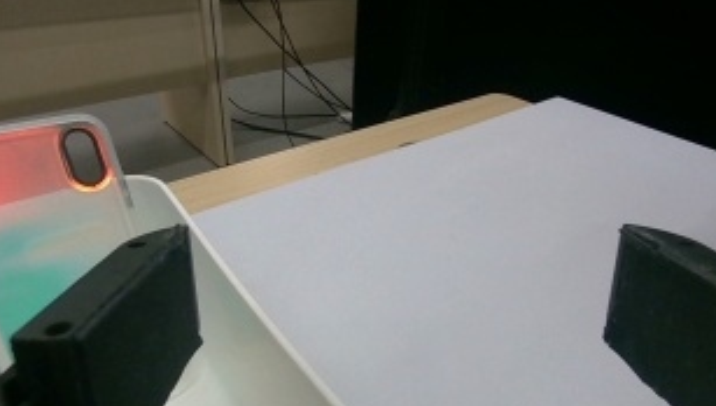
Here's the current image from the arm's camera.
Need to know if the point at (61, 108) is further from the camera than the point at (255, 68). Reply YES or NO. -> NO
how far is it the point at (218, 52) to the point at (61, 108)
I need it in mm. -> 474 mm
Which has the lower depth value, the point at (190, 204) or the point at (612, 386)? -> The point at (612, 386)
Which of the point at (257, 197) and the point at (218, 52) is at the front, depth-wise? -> The point at (257, 197)
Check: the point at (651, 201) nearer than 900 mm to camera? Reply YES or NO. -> YES
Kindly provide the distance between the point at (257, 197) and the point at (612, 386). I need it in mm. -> 297 mm
